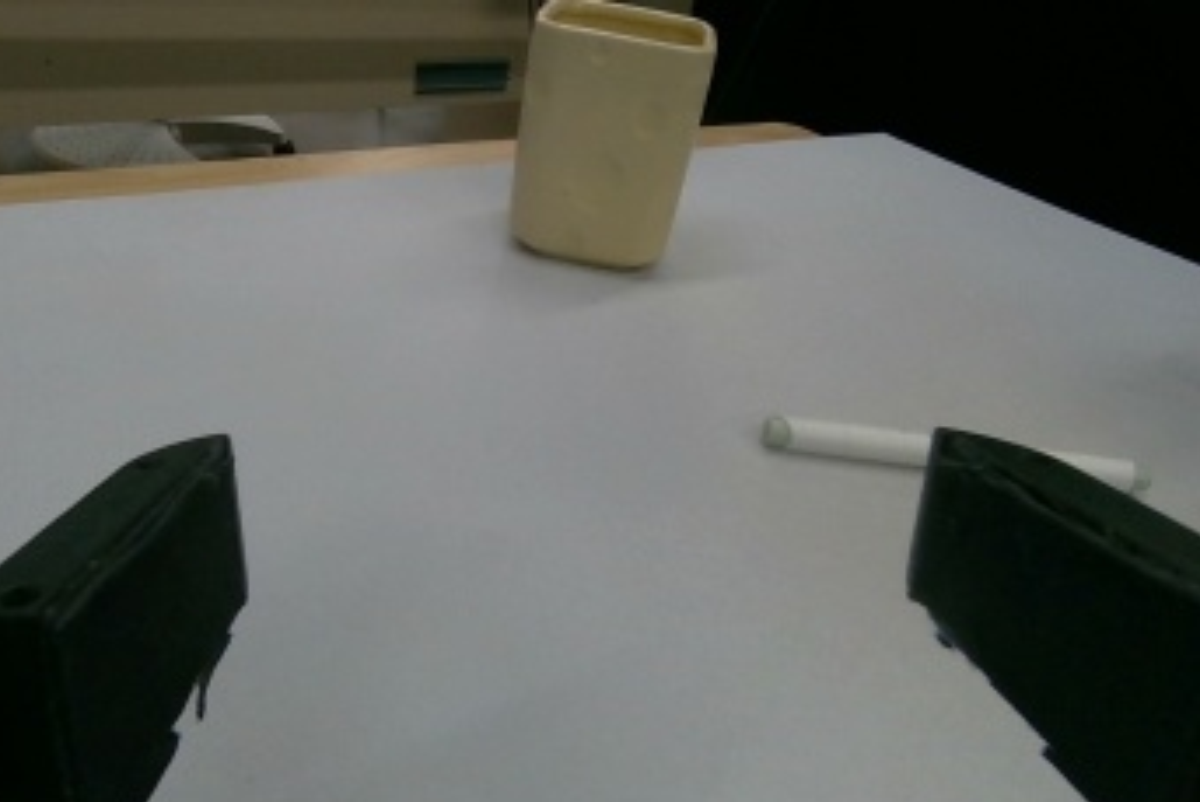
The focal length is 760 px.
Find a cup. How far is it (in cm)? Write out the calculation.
Pixel: (620, 57)
Edge pixels: (521, 119), (690, 148)
Span in the image = sqrt((690 - 521)^2 + (148 - 119)^2) = 171 px
Actual span: about 7.9 cm
Depth = focal length * actual span / span in the image = 760 * 7.9 / 171 = 35.1 cm
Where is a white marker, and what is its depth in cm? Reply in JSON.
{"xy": [855, 443], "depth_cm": 28.9}
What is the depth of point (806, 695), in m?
0.206
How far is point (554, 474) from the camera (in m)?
0.265
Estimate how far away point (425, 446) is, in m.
0.270
